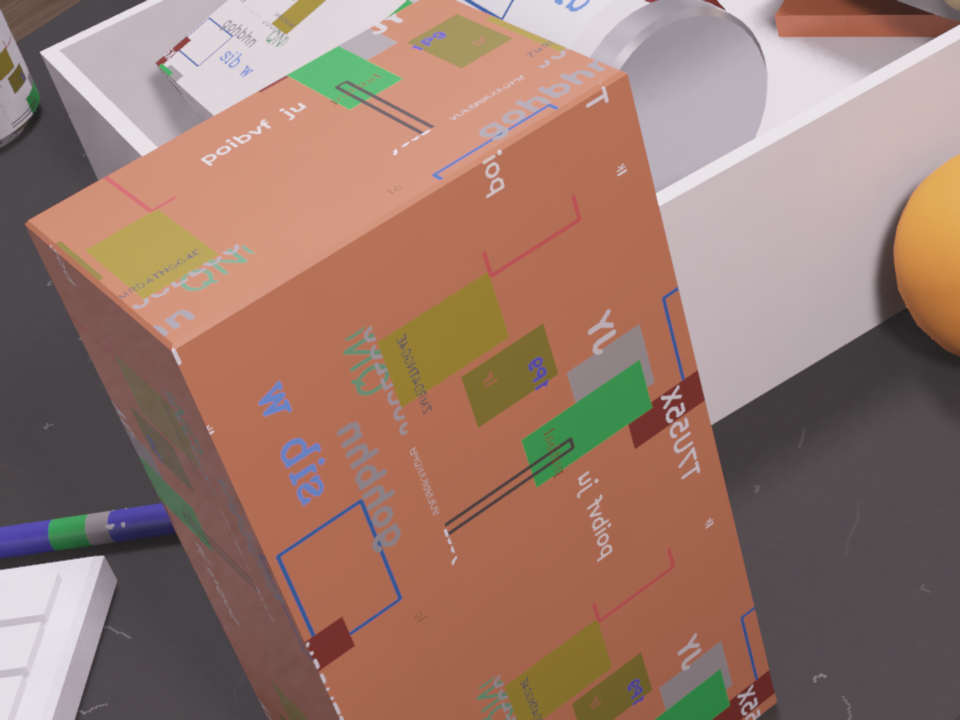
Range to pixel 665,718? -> It's roughly 405 mm from the lens.
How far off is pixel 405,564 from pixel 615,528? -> approx 51 mm
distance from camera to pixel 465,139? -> The camera is 321 mm from pixel 465,139.
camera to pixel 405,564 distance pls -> About 342 mm from the camera.
